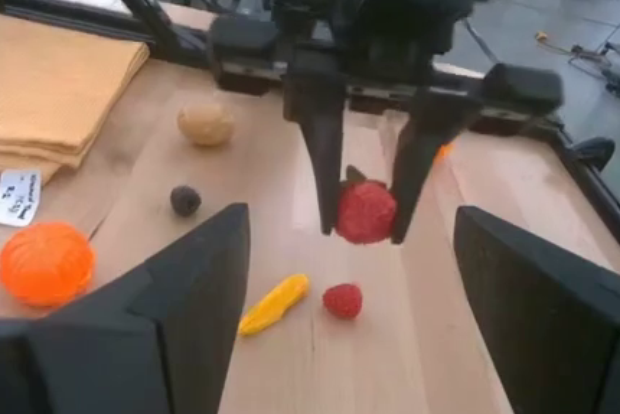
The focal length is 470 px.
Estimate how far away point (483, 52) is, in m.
3.360
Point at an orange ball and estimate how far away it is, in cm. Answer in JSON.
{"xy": [48, 256], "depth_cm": 27.5}
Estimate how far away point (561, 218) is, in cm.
48.0
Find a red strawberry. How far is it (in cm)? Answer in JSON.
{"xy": [342, 299], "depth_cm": 31.9}
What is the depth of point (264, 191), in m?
0.414
